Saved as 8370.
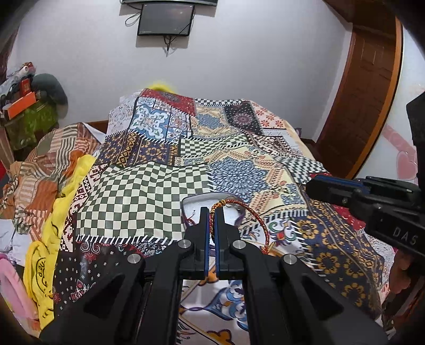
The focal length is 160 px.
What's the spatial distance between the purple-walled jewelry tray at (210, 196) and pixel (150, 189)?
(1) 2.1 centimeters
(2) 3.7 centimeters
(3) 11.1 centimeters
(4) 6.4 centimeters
3
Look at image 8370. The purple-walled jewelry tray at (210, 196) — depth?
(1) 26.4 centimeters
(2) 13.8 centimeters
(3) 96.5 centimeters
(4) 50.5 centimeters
1
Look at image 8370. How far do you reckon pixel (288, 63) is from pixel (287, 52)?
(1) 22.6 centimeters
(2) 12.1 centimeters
2
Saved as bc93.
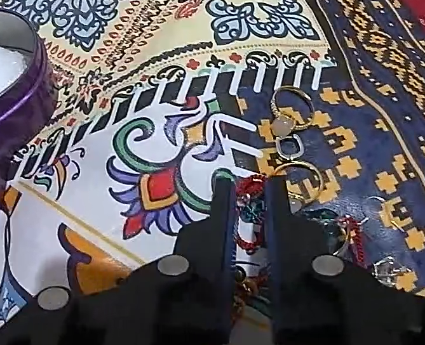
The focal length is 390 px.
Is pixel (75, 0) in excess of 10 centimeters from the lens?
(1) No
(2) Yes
2
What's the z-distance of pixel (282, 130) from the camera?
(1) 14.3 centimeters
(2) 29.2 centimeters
1
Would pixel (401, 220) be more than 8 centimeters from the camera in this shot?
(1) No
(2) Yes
2
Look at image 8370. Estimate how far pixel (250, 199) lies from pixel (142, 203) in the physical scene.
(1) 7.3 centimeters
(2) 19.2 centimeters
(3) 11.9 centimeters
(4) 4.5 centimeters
2
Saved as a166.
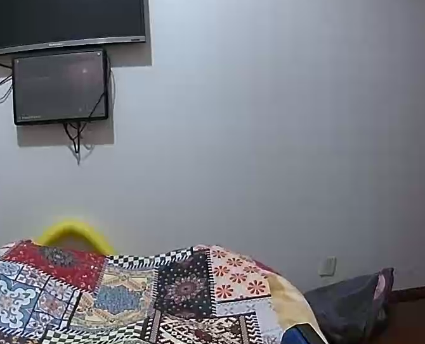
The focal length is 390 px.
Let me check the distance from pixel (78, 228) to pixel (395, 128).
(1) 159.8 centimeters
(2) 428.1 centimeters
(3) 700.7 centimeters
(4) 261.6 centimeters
1
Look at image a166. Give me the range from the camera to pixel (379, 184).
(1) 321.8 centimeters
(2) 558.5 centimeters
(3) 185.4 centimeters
3
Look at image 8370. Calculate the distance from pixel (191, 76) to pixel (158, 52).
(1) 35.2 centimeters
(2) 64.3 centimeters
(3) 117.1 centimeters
1
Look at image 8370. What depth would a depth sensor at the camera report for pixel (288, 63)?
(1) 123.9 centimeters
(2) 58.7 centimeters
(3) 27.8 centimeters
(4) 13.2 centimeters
1
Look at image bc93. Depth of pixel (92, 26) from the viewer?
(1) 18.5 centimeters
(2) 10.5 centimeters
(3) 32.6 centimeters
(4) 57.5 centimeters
1
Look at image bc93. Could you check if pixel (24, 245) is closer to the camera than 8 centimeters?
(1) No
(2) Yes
1
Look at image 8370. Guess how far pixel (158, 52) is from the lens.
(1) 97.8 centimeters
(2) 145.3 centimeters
1
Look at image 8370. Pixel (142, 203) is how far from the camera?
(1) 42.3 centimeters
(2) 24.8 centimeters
2
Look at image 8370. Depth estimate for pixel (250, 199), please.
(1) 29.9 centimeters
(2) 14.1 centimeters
1
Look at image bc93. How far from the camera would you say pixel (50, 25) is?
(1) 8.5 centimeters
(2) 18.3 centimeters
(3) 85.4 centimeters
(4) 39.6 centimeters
2
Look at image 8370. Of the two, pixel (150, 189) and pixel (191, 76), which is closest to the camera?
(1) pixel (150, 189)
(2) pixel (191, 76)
1
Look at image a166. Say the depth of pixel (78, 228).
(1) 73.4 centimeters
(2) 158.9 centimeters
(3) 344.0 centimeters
2
